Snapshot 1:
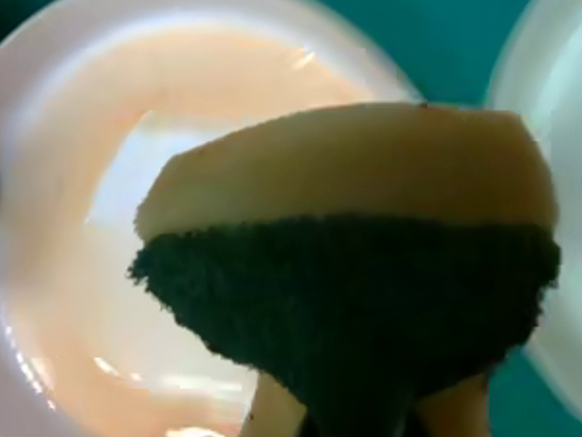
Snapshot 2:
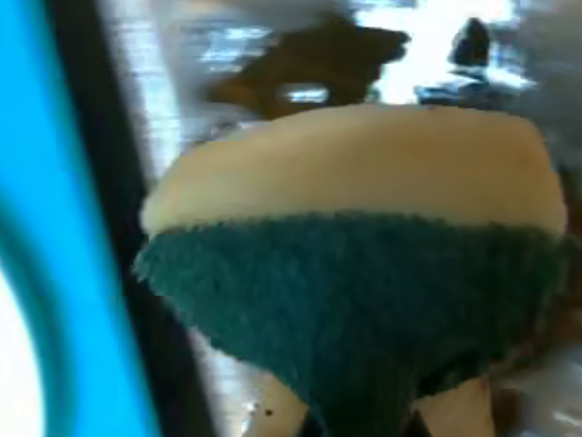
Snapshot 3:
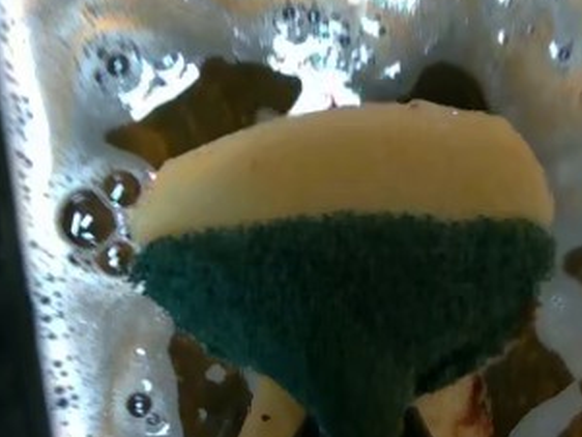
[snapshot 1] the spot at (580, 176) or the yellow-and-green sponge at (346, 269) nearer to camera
yellow-and-green sponge at (346, 269)
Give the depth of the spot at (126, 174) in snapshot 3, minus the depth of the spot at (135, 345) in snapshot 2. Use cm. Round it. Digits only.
-8
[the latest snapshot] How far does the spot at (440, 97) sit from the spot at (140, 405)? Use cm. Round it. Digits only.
11
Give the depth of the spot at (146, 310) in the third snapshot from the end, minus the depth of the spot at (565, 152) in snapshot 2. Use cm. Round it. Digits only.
6
